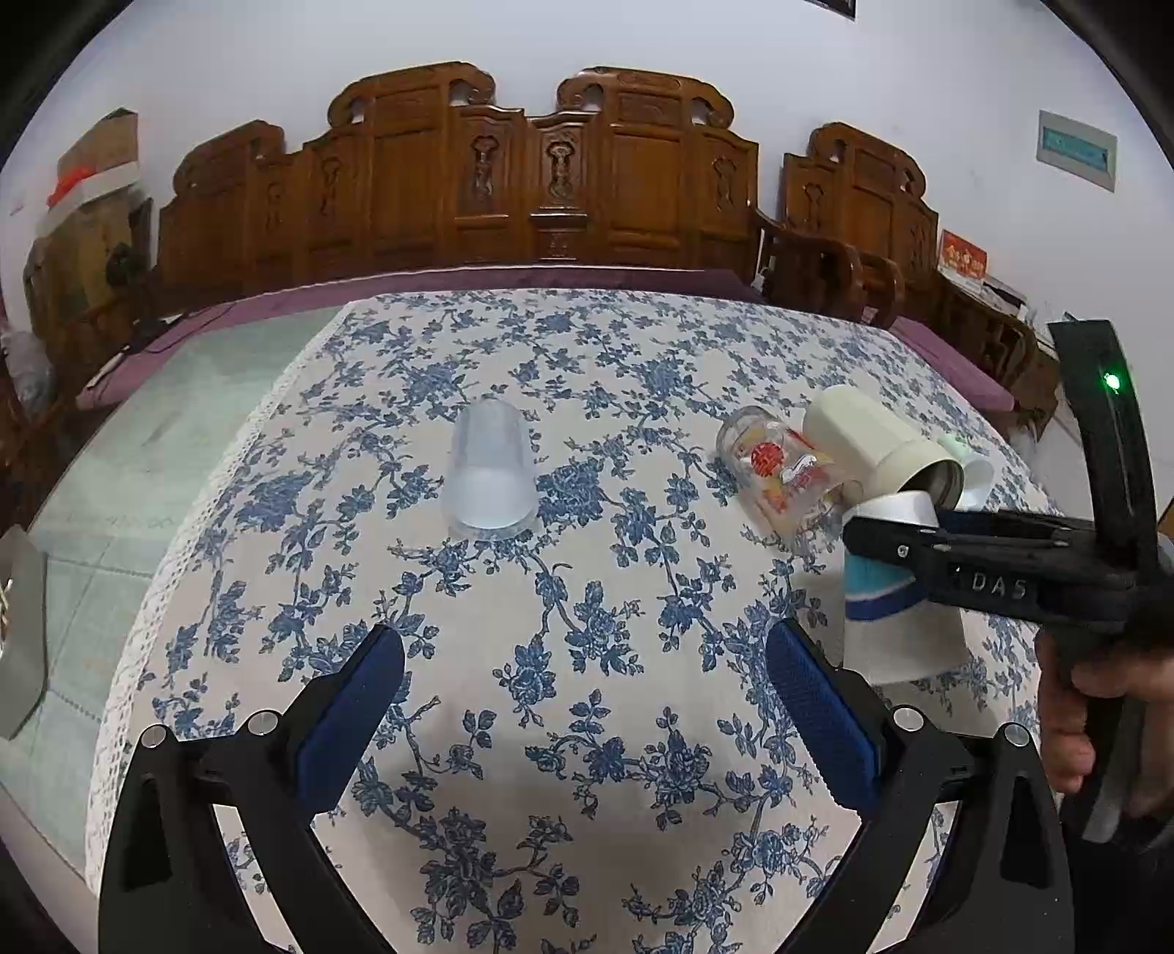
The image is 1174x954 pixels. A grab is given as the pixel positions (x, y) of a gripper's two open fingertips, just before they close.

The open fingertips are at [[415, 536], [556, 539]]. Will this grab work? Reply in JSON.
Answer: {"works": false, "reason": "misses"}

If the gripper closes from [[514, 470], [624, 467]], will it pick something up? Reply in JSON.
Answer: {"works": false, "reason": "finger_hits_object"}

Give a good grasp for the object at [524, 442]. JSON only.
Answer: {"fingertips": [[441, 469], [550, 470]]}

